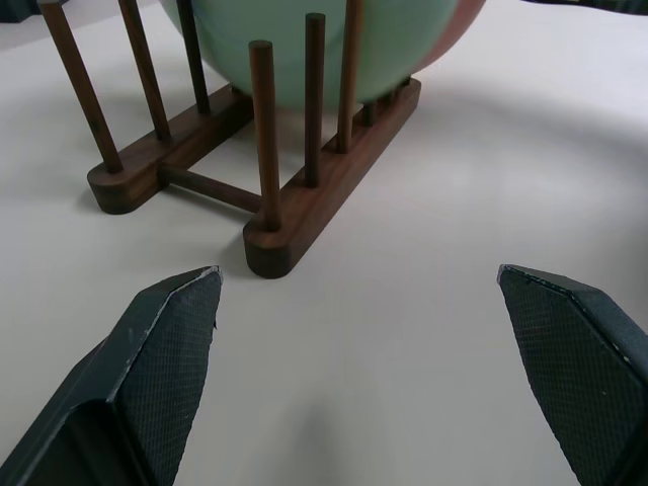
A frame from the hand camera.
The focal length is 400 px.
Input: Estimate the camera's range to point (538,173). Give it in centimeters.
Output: about 26.0 centimetres
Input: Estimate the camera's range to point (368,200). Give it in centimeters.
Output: about 23.7 centimetres
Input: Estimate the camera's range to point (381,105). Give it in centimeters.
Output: about 27.9 centimetres
